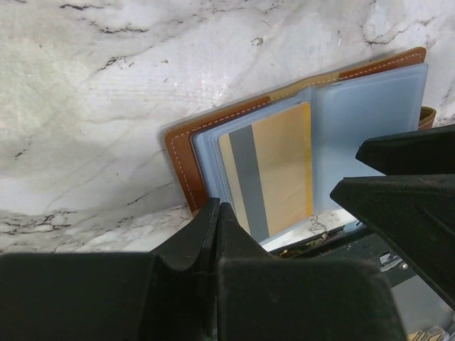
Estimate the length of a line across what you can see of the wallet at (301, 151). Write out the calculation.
True size: about 14.5 cm
Opposite edges: (185, 195), (420, 107)
Size in pixels = sqrt((420 - 185)^2 + (195 - 107)^2) = 251 px
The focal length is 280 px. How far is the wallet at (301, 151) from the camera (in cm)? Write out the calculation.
Distance = focal length * true size / size in pixels = 280 * 14.5 / 251 = 16.2 cm
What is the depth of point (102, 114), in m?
0.118
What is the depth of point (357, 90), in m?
0.150
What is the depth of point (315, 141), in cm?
16.3
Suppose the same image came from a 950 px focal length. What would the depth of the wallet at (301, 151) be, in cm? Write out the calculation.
Distance = focal length * true size / size in pixels = 950 * 14.5 / 251 = 54.9 cm
